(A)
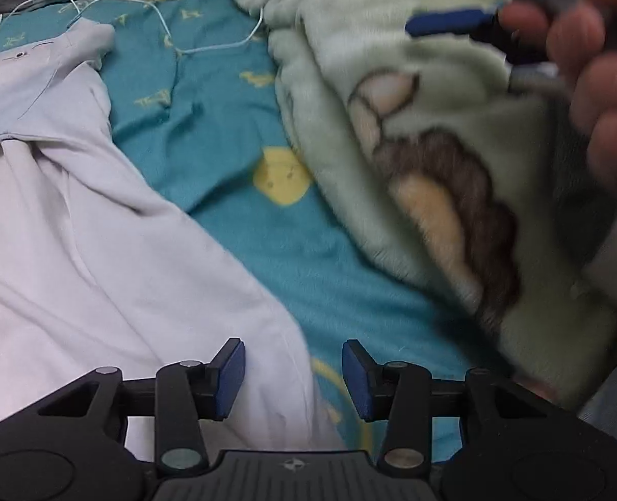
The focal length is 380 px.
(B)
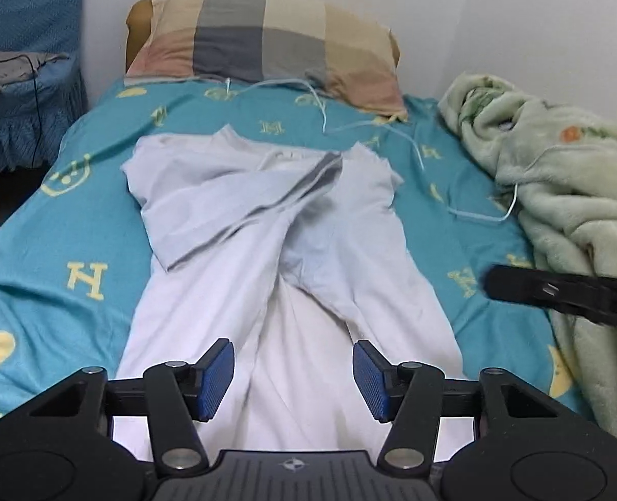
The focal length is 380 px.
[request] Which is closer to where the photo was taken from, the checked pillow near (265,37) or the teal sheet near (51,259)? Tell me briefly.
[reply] Pretty sure it's the teal sheet.
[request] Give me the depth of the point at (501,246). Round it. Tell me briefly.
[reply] 53 cm, roughly.
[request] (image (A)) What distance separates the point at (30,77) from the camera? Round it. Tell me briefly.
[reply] It's roughly 26 cm from the lens.
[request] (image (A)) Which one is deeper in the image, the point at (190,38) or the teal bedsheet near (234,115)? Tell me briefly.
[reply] The more distant is the point at (190,38).
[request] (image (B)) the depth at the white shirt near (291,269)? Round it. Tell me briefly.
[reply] The depth is 35 cm.
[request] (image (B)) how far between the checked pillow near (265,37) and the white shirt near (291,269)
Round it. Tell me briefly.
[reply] approx 77 cm
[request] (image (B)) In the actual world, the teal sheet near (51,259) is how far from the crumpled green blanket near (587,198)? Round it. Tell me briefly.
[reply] ~65 cm
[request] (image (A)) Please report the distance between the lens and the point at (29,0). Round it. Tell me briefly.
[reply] Depth: 56 cm.
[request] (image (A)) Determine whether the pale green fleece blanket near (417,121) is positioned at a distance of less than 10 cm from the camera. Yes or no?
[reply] no
